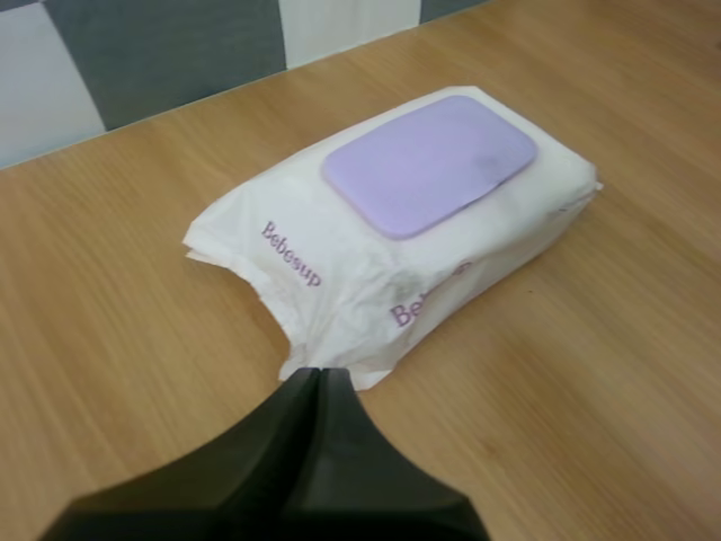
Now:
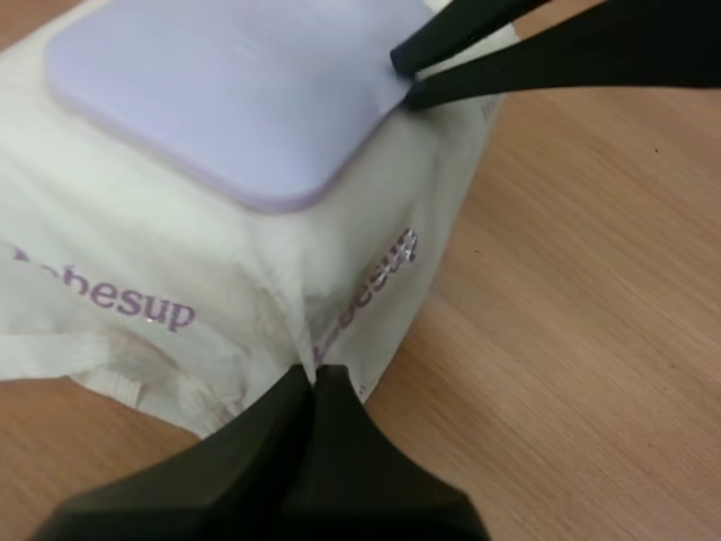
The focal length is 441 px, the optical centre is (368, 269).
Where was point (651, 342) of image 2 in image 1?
[664, 377]
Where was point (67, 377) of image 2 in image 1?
[277, 324]
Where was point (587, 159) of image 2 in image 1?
[639, 235]
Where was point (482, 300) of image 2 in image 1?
[528, 324]
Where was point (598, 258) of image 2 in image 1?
[631, 309]
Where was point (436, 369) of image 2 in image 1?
[486, 362]
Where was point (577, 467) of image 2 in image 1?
[579, 446]
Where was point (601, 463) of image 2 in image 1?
[599, 449]
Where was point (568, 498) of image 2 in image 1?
[567, 464]
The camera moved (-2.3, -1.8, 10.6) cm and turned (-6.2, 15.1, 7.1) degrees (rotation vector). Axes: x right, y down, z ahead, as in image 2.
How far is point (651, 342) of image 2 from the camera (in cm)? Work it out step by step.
Same point in image 1: (664, 377)
Lens distortion: small
With the camera's turn undone = (664, 377) rotated by (6.2, -15.1, -7.1) degrees = (521, 292)
Disparity in x = 521 - 651 = -130 px
Pixels from centre = 521 - 368 = 153 px
Depth = (focal length · move right - pixels from centre · move ahead) / disparity = (441 · (-2.3) - 153 · 10.6) / (-130) = (-1014.3 - 1621.8) / (-130) = -2636.1 / (-130) = 20.3 cm
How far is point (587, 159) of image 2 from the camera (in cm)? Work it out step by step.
Same point in image 1: (639, 235)
Lens distortion: small
With the camera's turn undone = (639, 235) rotated by (6.2, -15.1, -7.1) degrees = (493, 169)
Disparity in x = 493 - 587 = -94 px
Pixels from centre = 493 - 368 = 125 px
Depth = (focal length · move right - pixels from centre · move ahead) / disparity = (441 · (-2.3) - 125 · 10.6) / (-94) = (-1014.3 - 1325) / (-94) = -2339.3 / (-94) = 24.9 cm
